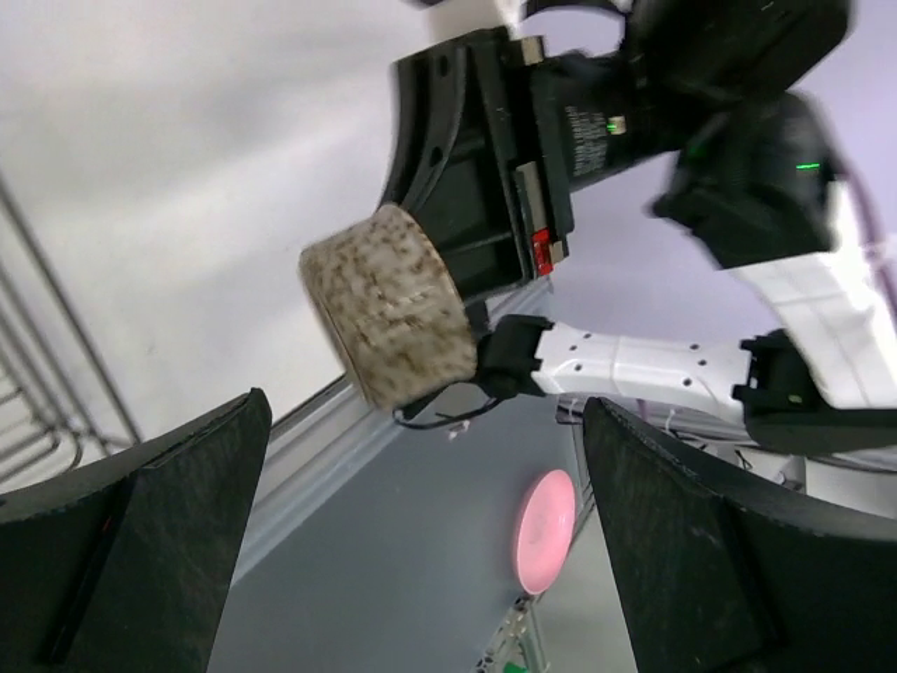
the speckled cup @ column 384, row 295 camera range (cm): 18
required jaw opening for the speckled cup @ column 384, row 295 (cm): 5
